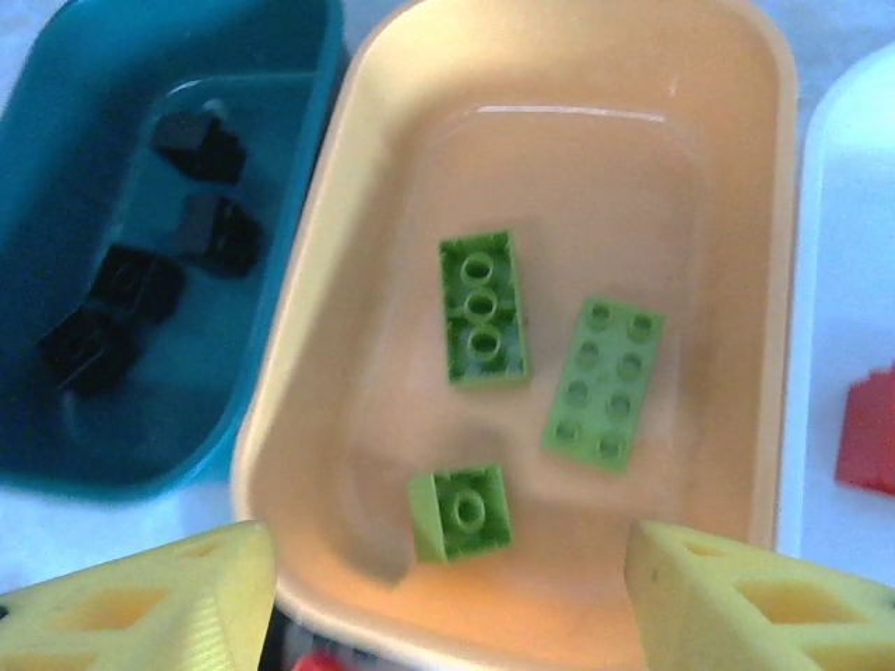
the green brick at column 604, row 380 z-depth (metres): 0.21
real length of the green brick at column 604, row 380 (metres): 0.06
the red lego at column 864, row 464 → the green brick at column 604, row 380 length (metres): 0.09
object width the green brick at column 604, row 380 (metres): 0.03
